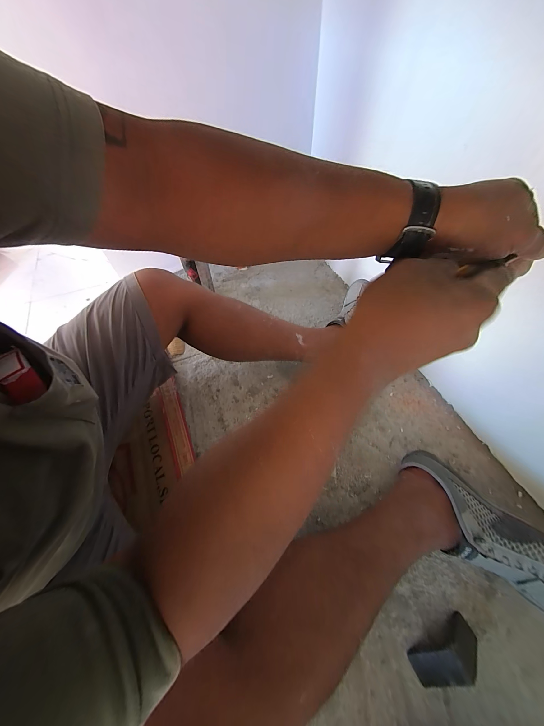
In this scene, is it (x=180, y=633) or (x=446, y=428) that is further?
(x=446, y=428)

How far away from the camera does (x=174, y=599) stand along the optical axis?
0.476ft

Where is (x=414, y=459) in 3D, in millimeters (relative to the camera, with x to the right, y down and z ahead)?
(246, 167, 421)

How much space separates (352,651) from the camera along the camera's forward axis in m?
0.273

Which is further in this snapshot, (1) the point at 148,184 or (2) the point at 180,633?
(1) the point at 148,184

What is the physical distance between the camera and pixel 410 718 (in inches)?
11.98

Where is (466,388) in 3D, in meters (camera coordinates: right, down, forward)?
(0.402, 0.052, 0.505)

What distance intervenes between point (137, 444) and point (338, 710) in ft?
1.616

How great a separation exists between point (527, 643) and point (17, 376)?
689 millimetres

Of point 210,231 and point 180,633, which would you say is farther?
point 210,231

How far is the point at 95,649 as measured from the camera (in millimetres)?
123

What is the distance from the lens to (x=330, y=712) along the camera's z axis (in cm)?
31.5

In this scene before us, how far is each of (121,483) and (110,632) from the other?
0.390 metres

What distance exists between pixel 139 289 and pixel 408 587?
647 mm

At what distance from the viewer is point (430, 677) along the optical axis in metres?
0.315

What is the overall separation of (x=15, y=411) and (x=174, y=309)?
0.292 meters

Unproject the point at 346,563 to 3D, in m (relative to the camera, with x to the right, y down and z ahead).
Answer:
(0.095, 0.254, 0.309)

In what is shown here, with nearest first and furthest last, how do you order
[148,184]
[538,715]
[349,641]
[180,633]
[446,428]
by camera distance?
[180,633] → [148,184] → [349,641] → [538,715] → [446,428]

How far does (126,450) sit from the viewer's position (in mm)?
494

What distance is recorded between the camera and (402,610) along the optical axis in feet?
1.180

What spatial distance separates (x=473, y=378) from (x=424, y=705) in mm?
499

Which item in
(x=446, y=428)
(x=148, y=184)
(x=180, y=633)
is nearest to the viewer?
(x=180, y=633)

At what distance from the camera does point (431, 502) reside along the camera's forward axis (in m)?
0.371
